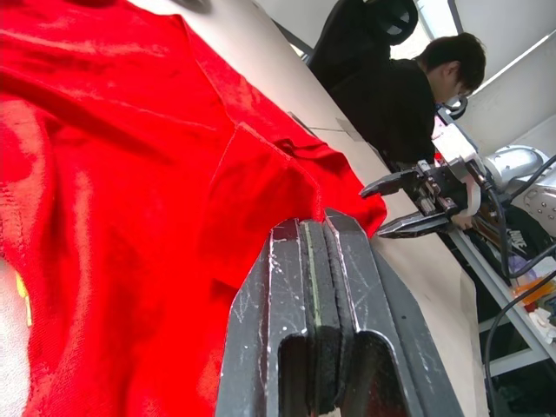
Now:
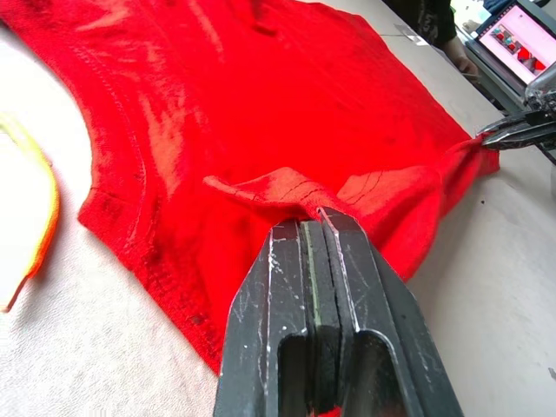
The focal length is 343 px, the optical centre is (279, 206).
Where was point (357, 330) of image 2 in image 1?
on the gripper
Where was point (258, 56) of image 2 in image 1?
[200, 144]
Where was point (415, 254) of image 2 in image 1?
hidden
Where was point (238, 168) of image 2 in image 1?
[145, 283]
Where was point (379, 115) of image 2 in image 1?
hidden
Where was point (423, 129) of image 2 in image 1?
hidden
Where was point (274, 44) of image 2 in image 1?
[221, 132]
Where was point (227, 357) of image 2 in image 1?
on the gripper
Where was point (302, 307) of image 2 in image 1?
on the gripper
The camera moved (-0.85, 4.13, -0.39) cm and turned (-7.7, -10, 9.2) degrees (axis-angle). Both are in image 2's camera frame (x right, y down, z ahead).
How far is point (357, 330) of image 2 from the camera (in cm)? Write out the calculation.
Same point in image 1: it moves with the camera, so can't triangulate
Estimated depth ≈ 5.6 cm
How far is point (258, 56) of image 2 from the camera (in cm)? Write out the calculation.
Same point in image 1: (200, 144)
Lens distortion: small
Corrected for the turn = (200, 144) rotated by (7.7, 10, -9.2) degrees = (247, 106)
Disparity in y = 106 − 56 = 50 px
Pixels from centre = 106 − 206 = -100 px
Depth = (focal length × move down − pixels from centre × move ahead) ÷ disparity = (343 × 4.13 − (-100) × (-0.39)) ÷ 50 = (1416.59 − 39) ÷ 50 = 1377.59 ÷ 50 = 27.6 cm
